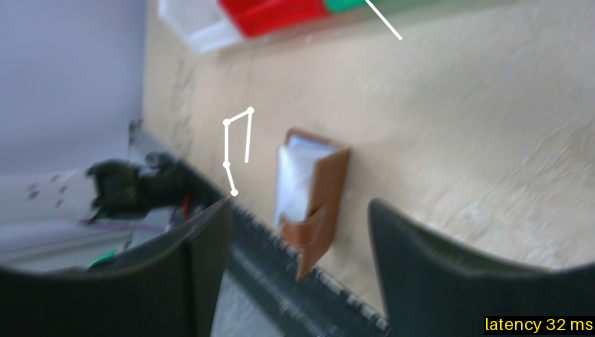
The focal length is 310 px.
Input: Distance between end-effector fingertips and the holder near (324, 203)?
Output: 12.4 cm
